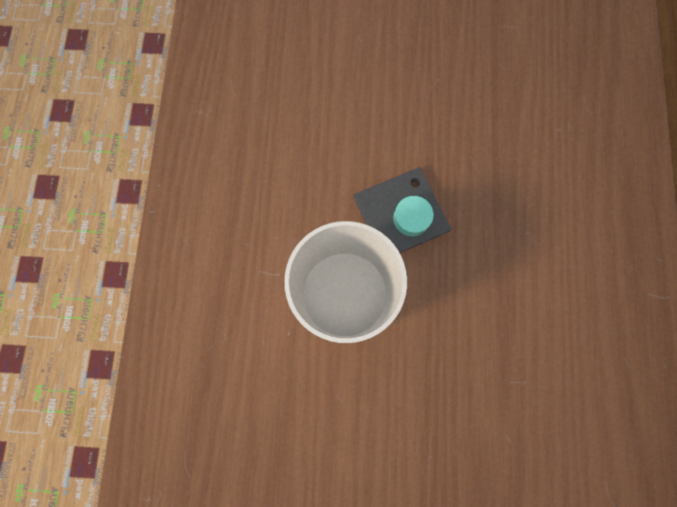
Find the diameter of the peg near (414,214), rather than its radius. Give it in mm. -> 34 mm
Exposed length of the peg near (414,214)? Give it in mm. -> 14 mm
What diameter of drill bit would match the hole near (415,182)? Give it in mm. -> 9 mm
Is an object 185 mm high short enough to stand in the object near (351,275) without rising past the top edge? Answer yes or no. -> no
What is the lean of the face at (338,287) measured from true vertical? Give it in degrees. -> 90 degrees
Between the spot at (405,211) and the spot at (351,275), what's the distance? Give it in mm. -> 76 mm
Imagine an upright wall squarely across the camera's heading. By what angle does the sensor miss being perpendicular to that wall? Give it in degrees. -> 11 degrees
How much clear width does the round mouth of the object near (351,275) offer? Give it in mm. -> 78 mm
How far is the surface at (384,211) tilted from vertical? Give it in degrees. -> 90 degrees
